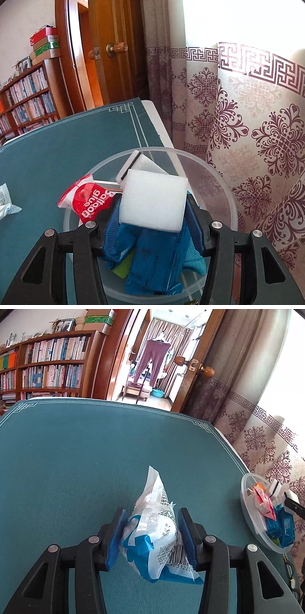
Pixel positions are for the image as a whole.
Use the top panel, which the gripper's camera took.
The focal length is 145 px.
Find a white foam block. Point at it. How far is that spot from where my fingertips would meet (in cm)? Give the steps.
Where the fingertips would meet: at (154, 198), depth ≈ 12.9 cm
White foam block: at (155, 199), depth ≈ 10.5 cm
Forward = object depth - fingertip depth = 10.5 - 12.9 = -2.4 cm
Right of the fingertips ≈ 0.0 cm
Down from the fingertips ≈ -0.6 cm
Total distance = sqrt(forward^2 + right^2 + down^2) = sqrt((-2.4)^2 + 0.0^2 + (-0.6)^2) = 2.5 cm
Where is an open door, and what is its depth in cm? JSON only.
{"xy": [110, 58], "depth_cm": 48.1}
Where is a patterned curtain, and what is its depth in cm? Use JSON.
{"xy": [258, 131], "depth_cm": 19.8}
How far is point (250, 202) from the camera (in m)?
0.30
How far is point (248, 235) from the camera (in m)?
0.07
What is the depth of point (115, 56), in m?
0.51
